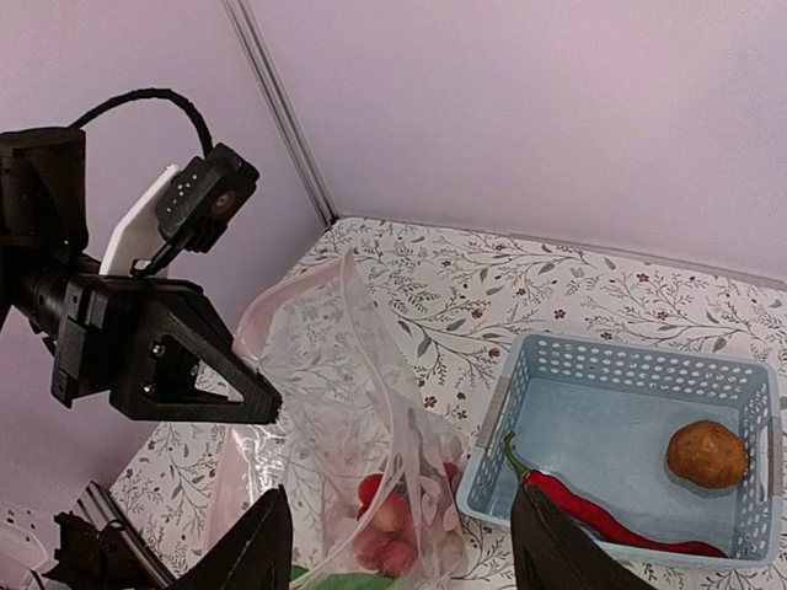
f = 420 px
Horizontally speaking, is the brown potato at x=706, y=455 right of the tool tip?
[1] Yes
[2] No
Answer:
1
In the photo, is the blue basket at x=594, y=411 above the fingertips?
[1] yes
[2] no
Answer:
1
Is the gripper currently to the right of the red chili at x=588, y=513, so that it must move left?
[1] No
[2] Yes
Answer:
1
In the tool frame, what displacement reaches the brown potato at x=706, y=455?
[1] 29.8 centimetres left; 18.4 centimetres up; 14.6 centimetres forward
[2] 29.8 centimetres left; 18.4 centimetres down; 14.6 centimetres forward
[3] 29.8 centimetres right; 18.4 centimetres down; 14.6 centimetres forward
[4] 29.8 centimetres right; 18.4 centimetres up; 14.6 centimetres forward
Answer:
3
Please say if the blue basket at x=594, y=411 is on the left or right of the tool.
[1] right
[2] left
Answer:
1
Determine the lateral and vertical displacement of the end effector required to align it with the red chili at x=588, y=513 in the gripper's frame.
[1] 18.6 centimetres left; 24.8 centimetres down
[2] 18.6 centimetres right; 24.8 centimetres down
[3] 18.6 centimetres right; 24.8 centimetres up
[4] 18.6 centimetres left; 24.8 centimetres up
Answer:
2
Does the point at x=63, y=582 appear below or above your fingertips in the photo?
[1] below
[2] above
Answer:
1
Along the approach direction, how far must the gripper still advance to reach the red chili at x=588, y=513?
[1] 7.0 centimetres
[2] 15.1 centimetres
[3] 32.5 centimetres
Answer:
2
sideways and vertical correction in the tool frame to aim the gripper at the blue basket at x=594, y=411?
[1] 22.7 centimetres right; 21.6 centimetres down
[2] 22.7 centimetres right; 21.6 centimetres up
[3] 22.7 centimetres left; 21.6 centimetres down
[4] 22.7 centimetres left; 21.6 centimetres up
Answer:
1
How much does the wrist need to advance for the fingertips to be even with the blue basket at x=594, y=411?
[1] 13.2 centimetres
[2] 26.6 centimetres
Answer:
2
